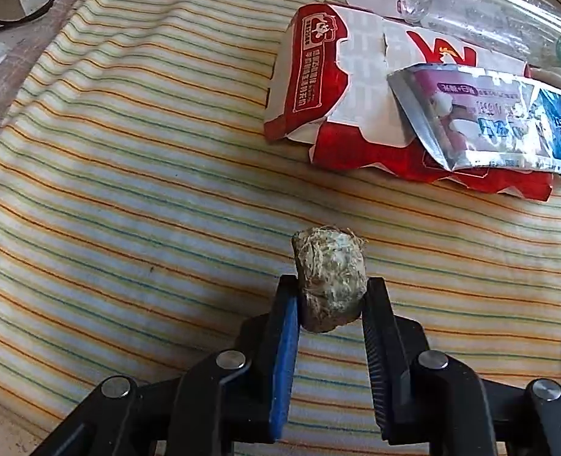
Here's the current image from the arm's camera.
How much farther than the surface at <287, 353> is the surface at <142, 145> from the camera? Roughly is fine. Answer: roughly 3 inches
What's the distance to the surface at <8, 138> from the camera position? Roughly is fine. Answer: roughly 6 inches
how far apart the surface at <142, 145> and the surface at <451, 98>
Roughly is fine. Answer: roughly 5 inches
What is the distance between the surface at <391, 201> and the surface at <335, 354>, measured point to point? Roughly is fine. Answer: roughly 3 inches
